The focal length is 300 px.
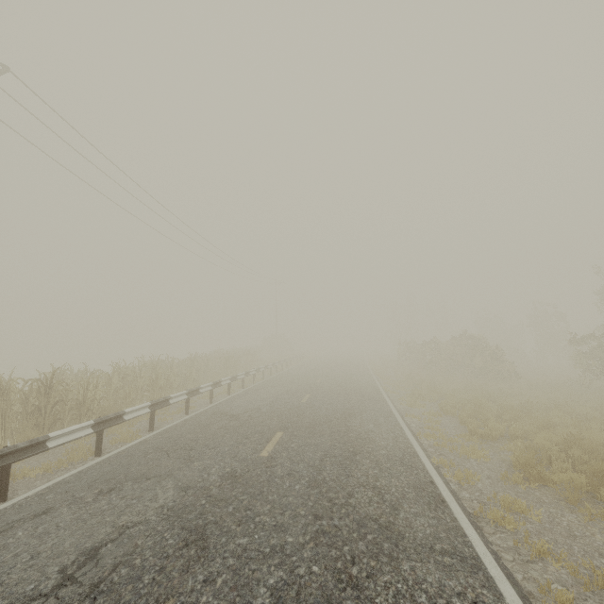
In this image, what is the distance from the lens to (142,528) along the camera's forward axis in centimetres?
417

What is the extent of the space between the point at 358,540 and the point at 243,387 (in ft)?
45.2

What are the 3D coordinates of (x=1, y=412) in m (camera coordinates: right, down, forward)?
(-7.88, 2.91, 7.92)

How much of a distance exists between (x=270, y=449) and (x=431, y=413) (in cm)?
741

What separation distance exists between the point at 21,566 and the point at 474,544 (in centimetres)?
563

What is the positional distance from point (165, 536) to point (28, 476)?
4480mm

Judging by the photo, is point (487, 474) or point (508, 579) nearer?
point (508, 579)

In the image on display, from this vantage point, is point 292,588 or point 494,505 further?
point 494,505

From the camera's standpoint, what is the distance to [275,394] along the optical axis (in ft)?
47.0

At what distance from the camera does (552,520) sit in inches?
195

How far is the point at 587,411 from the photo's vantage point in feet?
36.6

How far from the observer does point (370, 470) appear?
6207 mm

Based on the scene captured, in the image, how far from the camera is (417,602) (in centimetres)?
312

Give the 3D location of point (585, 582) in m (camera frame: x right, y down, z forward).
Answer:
(3.34, 3.31, 3.56)

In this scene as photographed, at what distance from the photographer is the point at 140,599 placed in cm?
303

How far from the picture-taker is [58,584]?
3.21 m

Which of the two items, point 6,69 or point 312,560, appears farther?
point 6,69

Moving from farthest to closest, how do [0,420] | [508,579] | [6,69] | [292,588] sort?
[6,69] → [0,420] → [508,579] → [292,588]

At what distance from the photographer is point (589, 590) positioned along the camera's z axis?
3.55m

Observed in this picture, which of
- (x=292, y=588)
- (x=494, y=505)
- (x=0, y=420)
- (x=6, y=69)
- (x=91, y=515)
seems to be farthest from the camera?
(x=6, y=69)

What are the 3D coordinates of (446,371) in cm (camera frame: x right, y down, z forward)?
(1142, 547, 2380)
